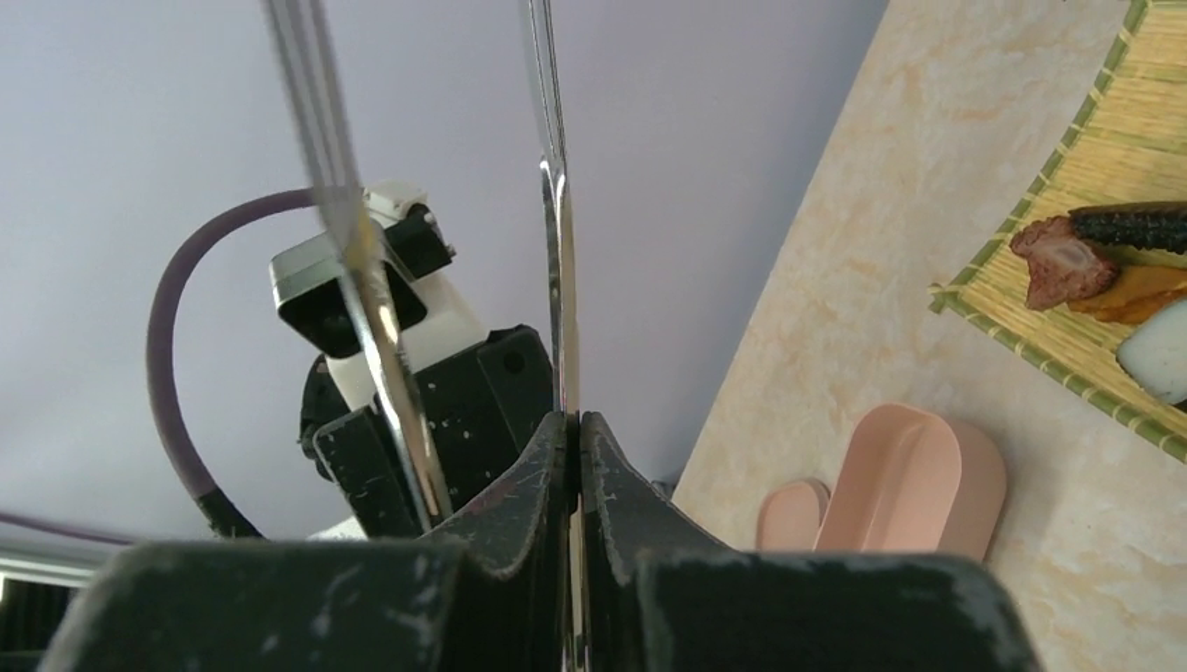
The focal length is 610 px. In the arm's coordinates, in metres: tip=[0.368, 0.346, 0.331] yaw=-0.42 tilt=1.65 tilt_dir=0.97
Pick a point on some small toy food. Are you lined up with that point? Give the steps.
Small toy food: pixel (1148, 287)
Spot straight below the gripper: right of the image
Offset right in the image: about 0.060 m, after correcting for the viewing angle (in raw pixels, the point is left of the landing spot)
Offset up in the image: about 0.146 m
Image right, in the arm's axes = (cos(yaw), sin(yaw)) = (cos(-0.42), sin(-0.42)) = (0.913, -0.408)
Image up, in the arm's axes = (-sin(yaw), cos(yaw)) = (0.408, 0.913)
Move = offset right * image right + offset up * image up = 0.060 * (0.913, -0.408) + 0.146 * (0.408, 0.913) = (0.114, 0.109) m
New position = tip + move = (0.368, 0.346) + (0.114, 0.109) = (0.482, 0.455) m
Distance to move = sqrt(0.114^2 + 0.109^2) = 0.158 m
Lined up (within 0.02 m)? 0.158 >= 0.02, so no
